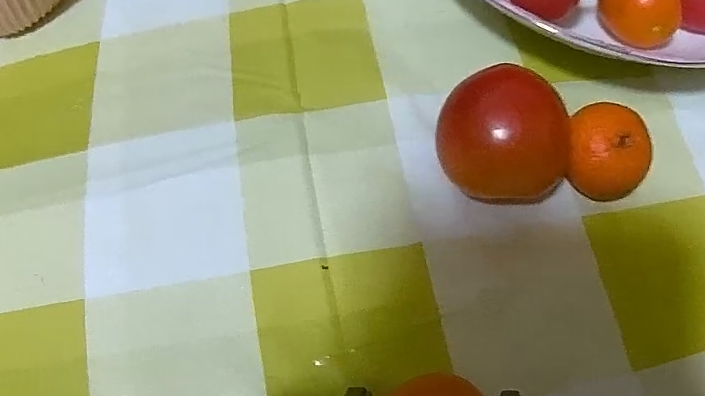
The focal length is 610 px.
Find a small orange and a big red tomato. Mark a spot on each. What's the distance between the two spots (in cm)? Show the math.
Small orange: pixel (608, 136), depth ≈ 18.8 cm
Big red tomato: pixel (504, 125), depth ≈ 17.3 cm
Offset across the image ≈ 3.6 cm
Depth offset = 18.8 - 17.3 = 1.5 cm
Straight-line distance = √(offset across the image² + depth offset²) = √(3.6² + 1.5²) = 3.9 cm
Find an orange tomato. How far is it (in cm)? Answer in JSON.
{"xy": [640, 7], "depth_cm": 20.3}
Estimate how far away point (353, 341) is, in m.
0.179
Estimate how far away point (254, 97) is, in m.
0.207
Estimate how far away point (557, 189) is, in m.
0.207
